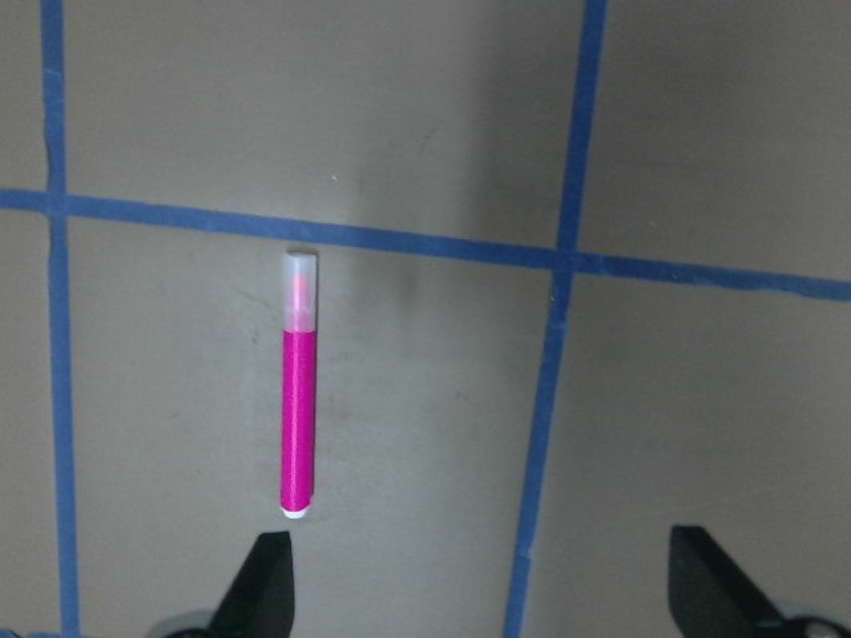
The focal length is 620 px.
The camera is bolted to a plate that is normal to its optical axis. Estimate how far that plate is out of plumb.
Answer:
approximately 77 degrees
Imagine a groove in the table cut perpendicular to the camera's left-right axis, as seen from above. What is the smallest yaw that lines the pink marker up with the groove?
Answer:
approximately 9 degrees
